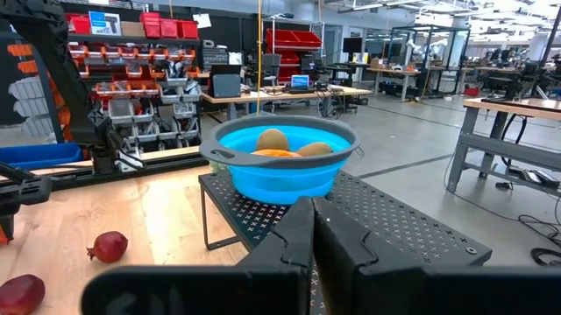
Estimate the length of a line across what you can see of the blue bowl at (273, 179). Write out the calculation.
True size ~ 16.2 cm
Edge pixels: (206, 157), (345, 162)
Size in pixels = sqrt((345 - 206)**2 + (162 - 157)**2) = 139 px
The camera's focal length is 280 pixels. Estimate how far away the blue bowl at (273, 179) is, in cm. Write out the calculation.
Depth = focal length * true size / size in pixels = 280 * 16.2 / 139 = 32.6 cm
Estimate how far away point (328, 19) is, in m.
5.650
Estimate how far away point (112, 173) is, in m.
0.716
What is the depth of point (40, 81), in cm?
224.1
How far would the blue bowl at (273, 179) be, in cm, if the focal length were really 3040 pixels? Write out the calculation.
Depth = focal length * true size / size in pixels = 3040 * 16.2 / 139 = 354.3 cm
